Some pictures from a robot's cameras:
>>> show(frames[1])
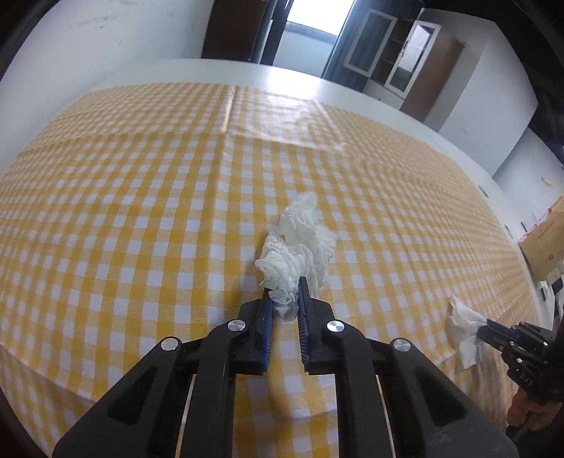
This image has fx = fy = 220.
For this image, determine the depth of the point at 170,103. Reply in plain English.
It's 0.271 metres away.
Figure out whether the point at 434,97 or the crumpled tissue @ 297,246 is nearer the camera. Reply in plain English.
Should be the crumpled tissue @ 297,246.
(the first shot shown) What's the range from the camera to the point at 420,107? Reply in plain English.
Close to 1.834 metres.
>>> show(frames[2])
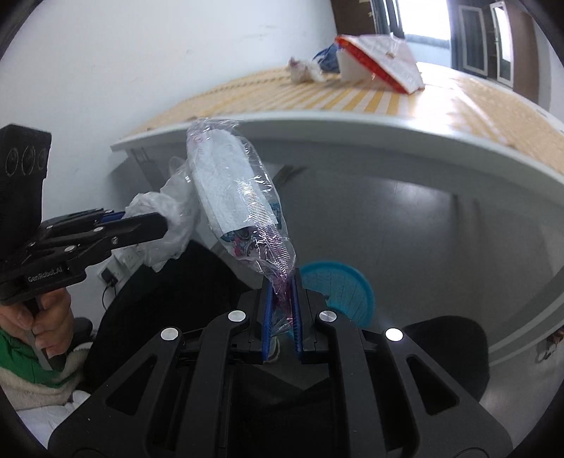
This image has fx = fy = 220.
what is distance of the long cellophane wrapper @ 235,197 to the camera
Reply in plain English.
That's 0.115 metres.
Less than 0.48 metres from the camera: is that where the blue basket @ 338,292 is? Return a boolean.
false
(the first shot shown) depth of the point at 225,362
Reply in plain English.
Depth: 0.061 metres.
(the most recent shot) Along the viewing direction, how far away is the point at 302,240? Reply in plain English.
1.117 metres.
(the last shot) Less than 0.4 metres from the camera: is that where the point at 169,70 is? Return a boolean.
false
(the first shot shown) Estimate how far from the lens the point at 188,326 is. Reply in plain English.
Around 0.112 metres.
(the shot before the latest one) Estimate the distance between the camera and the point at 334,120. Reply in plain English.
Roughly 0.358 metres.
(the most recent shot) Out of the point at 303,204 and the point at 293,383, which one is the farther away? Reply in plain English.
The point at 303,204 is the farther one.
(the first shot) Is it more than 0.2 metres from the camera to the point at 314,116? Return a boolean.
true
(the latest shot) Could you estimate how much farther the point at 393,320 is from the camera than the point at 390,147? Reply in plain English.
About 0.551 metres.
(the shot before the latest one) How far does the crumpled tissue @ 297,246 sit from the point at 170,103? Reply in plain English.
About 0.320 metres.
